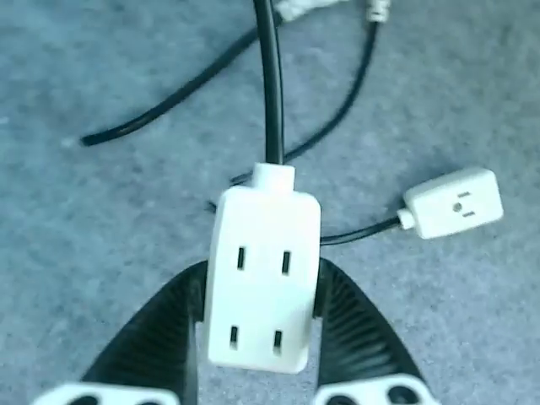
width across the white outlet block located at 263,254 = 3 cm.
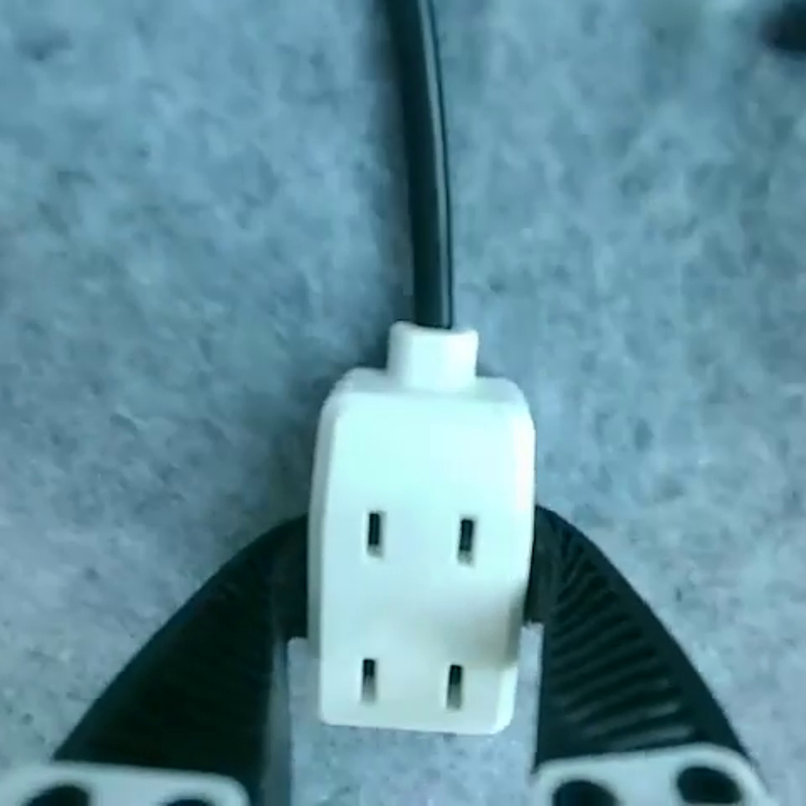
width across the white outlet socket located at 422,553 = 3 cm.
